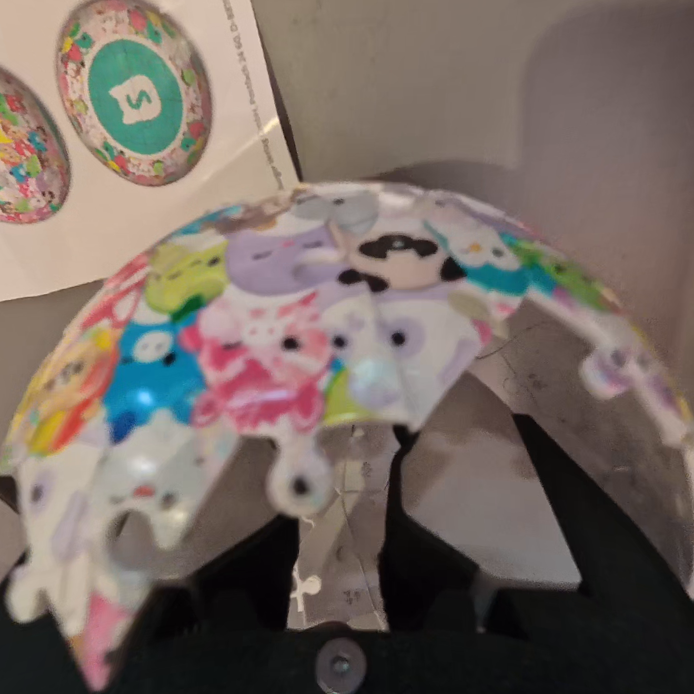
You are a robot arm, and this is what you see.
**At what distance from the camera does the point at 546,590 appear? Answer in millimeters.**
59 millimeters

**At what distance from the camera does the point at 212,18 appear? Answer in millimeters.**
116 millimeters

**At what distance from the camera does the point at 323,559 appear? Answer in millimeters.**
143 millimeters

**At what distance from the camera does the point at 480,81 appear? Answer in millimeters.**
117 millimeters

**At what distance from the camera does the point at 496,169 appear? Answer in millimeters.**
126 millimeters

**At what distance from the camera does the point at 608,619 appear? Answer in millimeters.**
55 millimeters

